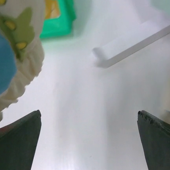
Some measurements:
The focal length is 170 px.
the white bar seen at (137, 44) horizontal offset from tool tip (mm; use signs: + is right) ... 76
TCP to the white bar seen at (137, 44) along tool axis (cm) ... 15
